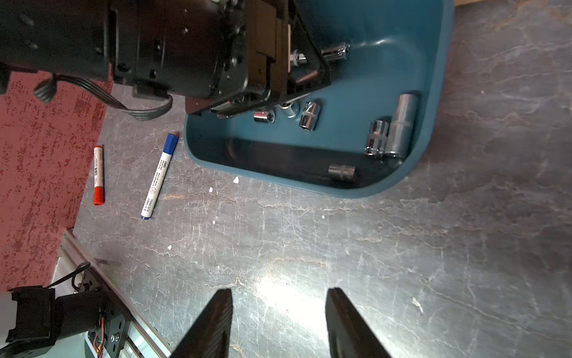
1. Report the depth difference of the surface at (x=351, y=24) with respect to the surface at (x=54, y=38).
(A) 12 cm
(B) 6 cm
(C) 3 cm
A
2. Report the depth difference of the surface at (x=321, y=282) with respect to the surface at (x=444, y=329).
(A) 5 cm
(B) 8 cm
A
3. Report the depth difference of the surface at (x=146, y=216) with respect to the surface at (x=395, y=263).
(A) 10 cm
(B) 18 cm
B
